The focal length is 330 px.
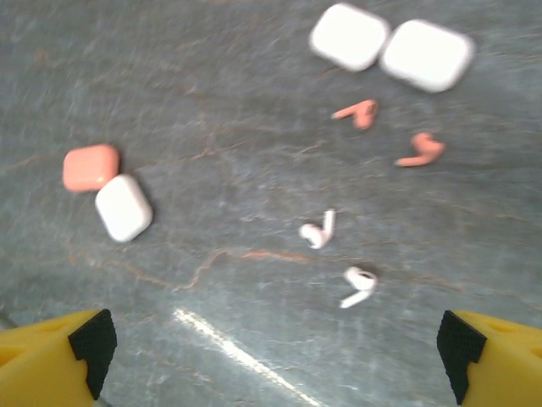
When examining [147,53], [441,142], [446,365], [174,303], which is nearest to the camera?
[446,365]

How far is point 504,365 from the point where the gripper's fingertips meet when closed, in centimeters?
5.4

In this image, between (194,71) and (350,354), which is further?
(194,71)

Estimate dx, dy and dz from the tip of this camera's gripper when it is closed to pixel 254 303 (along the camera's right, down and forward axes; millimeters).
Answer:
(-17, 48, 175)

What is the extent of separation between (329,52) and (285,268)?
180mm

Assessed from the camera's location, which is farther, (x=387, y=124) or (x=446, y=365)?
(x=387, y=124)

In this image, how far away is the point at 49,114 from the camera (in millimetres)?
378

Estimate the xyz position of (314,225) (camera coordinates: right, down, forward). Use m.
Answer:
(0.031, 0.020, 0.259)

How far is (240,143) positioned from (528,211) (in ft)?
0.734

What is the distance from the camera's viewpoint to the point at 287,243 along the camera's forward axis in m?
0.269

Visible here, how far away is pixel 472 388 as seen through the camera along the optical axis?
0.078 meters

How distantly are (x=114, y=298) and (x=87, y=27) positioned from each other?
311 millimetres

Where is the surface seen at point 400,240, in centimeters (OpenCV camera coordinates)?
(9.3, 2.9, 24.4)

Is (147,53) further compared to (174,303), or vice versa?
(147,53)

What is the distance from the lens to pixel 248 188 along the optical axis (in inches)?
11.32

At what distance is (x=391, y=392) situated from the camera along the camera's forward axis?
22.8 centimetres

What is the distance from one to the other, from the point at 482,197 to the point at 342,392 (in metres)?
0.172

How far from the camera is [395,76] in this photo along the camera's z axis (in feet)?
0.872

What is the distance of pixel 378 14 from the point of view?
280 millimetres

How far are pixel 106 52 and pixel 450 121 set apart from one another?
0.360 metres

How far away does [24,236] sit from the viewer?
0.356 metres

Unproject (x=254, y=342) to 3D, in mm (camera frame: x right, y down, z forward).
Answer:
(-16, 112, 262)

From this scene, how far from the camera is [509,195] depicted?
22.8 cm

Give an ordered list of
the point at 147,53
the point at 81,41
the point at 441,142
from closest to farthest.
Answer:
the point at 441,142 → the point at 147,53 → the point at 81,41

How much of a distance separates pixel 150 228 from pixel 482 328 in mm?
286

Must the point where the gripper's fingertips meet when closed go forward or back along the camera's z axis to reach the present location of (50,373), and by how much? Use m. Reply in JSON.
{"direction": "back", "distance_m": 0.025}

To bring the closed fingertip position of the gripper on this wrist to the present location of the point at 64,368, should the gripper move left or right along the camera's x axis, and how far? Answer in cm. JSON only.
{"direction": "left", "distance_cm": 4.7}
